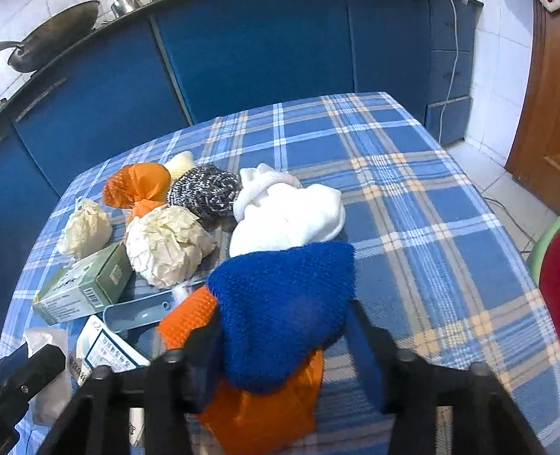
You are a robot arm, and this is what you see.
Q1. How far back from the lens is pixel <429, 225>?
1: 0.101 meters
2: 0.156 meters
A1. 2

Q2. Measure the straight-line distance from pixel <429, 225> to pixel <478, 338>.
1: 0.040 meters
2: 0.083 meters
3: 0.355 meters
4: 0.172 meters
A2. 2

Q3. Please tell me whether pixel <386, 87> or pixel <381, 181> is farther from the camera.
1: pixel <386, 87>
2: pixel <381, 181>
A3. 1

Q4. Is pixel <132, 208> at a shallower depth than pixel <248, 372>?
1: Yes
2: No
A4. 2

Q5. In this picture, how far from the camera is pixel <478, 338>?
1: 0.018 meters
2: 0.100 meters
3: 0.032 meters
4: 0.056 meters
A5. 2

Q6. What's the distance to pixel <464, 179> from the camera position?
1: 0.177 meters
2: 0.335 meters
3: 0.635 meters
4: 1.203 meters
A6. 1

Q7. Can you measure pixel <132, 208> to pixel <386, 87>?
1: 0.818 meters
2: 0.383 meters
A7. 1

